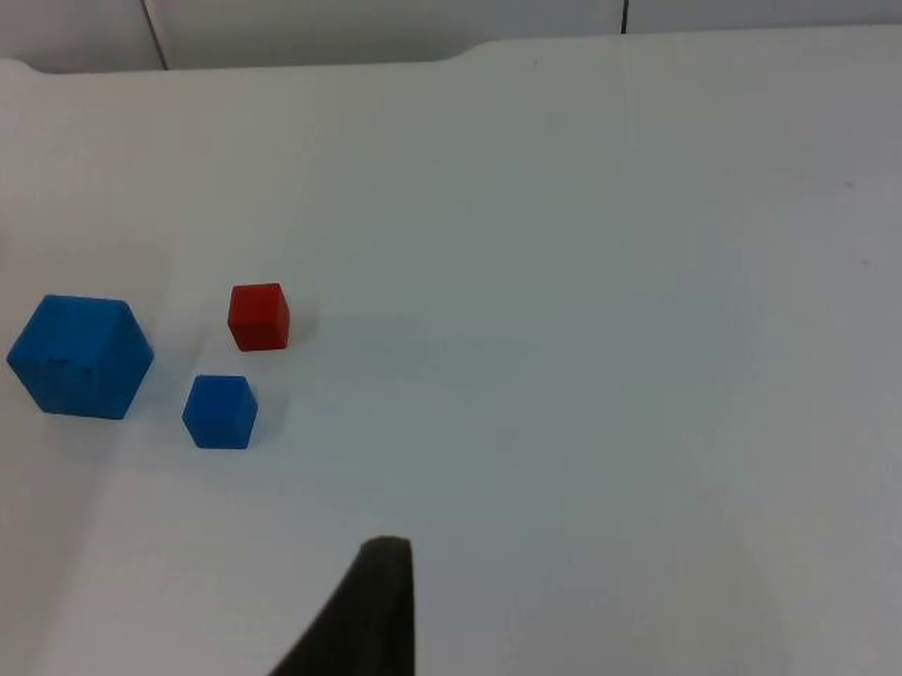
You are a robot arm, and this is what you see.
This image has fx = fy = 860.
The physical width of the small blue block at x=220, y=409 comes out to 3.9 cm.
